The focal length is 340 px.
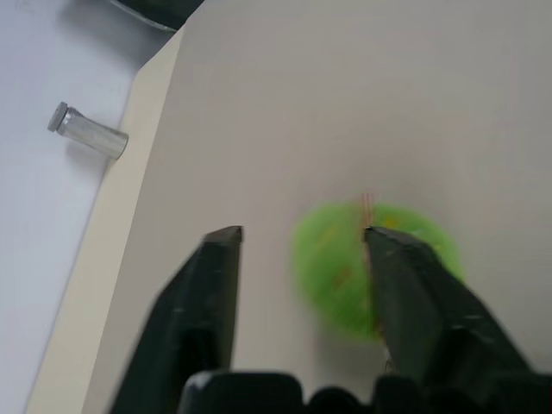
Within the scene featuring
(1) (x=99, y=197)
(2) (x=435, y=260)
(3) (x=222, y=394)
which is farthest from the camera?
(1) (x=99, y=197)

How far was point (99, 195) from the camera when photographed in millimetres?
619

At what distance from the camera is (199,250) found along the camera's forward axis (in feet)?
0.27

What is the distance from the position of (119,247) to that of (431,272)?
45.1cm

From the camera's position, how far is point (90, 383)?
1.221 feet

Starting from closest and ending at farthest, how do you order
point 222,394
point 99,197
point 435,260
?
1. point 222,394
2. point 435,260
3. point 99,197

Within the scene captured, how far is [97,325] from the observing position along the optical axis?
1.356ft

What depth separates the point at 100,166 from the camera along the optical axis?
0.64 meters

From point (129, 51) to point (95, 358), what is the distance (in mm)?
690

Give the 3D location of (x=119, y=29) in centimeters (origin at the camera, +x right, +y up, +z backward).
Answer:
(-36.4, 43.2, -78.4)

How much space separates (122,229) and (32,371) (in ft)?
0.85

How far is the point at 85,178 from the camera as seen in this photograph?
0.62m

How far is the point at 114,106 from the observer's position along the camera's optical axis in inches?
27.86

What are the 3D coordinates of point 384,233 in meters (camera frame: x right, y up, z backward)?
(0.030, -0.006, -0.094)

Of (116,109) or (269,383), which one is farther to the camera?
(116,109)

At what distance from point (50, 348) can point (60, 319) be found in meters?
0.04

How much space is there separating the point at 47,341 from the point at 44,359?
0.03m

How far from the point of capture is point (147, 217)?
1.366 ft

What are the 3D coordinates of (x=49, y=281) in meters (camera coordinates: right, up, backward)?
(-0.361, -0.109, -0.541)

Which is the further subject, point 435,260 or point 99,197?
point 99,197

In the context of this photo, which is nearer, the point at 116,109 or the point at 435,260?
the point at 435,260

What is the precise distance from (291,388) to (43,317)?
0.60 metres

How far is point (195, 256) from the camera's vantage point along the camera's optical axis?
0.08 metres
